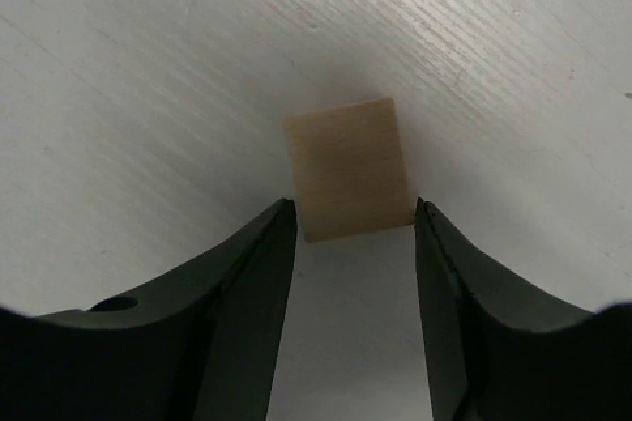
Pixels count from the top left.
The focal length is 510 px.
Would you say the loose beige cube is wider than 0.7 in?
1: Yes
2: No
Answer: 1
